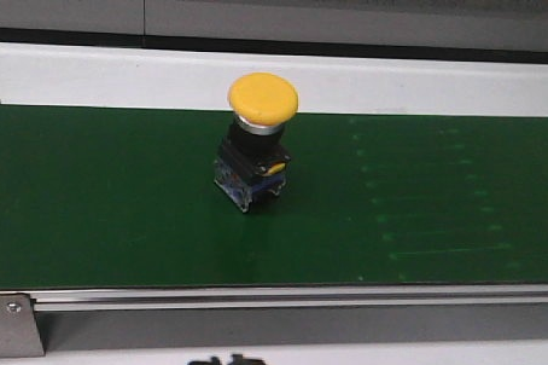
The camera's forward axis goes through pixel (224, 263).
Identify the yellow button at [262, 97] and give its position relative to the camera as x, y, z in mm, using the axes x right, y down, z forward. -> (20, -86, 309)
